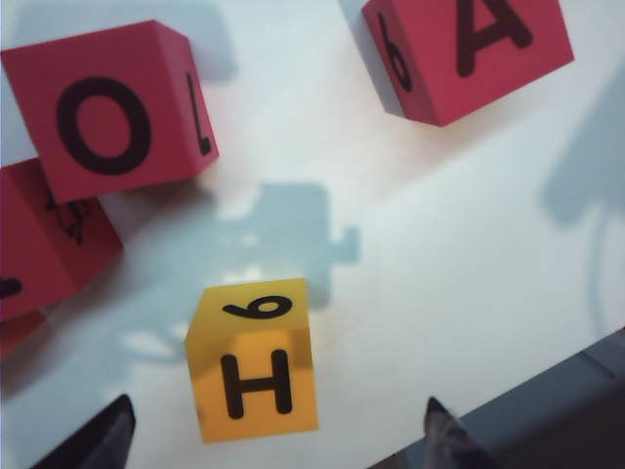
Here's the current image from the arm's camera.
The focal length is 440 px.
- Ignore everything else; how wide is the yellow block seen at (248, 336)? [cm] Return JSON.
- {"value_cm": 4.8}
- Using depth, how far is the red block seen at (109, 98) from the yellow block seen at (248, 336)? [cm] Return JSON.
- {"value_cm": 9.8}
- Guess the length of the yellow block seen at (248, 336). [cm] Return JSON.
- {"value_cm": 6.7}
